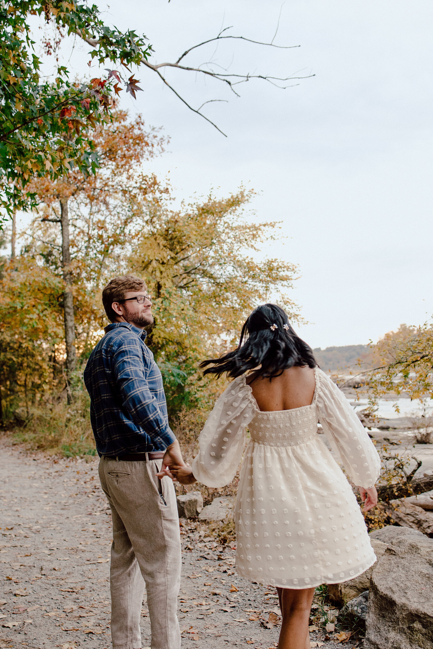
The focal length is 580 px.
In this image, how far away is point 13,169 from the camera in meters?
5.90

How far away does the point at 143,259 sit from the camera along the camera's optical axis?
15.3m

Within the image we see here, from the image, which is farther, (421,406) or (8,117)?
(421,406)

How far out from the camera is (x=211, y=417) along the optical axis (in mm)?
2841

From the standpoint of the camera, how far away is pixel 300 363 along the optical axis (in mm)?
2757

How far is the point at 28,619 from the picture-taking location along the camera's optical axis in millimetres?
4597

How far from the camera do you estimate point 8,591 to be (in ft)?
17.2

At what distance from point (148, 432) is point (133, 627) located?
134cm

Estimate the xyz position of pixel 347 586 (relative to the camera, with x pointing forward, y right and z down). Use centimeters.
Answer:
(457, 104, 209)

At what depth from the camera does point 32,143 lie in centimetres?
608

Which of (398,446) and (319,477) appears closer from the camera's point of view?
(319,477)

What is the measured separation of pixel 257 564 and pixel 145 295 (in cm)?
158

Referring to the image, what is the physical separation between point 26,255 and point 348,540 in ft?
52.6

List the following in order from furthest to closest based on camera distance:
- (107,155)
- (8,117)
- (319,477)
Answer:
1. (107,155)
2. (8,117)
3. (319,477)

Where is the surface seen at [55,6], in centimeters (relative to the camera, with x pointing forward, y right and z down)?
(611, -169, -333)

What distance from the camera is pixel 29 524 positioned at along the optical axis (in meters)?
7.69

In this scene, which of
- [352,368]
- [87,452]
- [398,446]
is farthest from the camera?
[87,452]

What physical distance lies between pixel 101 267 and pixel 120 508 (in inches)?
539

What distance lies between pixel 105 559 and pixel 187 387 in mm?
6661

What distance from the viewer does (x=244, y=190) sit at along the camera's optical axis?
17.5 metres

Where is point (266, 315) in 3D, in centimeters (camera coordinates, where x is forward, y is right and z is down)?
(283, 24, -4)

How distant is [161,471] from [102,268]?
45.5 ft
